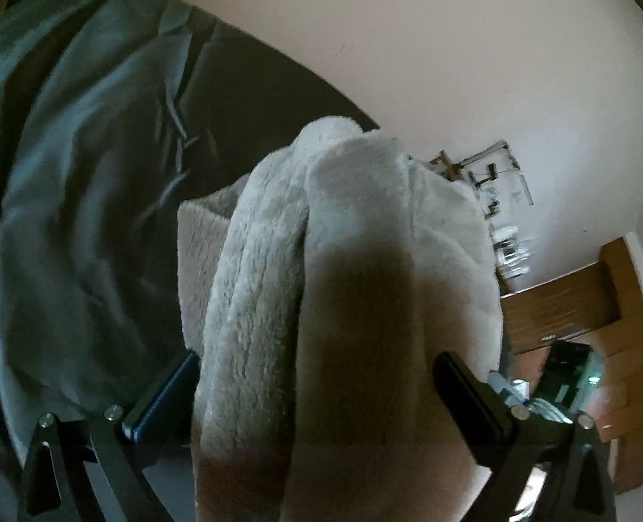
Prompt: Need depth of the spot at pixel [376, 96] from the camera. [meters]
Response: 1.366 m.

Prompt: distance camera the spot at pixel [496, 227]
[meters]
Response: 2.438 m.

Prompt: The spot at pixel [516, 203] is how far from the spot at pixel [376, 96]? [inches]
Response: 68.5 in.

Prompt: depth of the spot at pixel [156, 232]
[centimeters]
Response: 11.0 cm.

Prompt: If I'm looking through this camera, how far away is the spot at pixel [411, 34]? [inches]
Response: 38.8 in.

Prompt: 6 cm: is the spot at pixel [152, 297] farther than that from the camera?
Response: Yes.

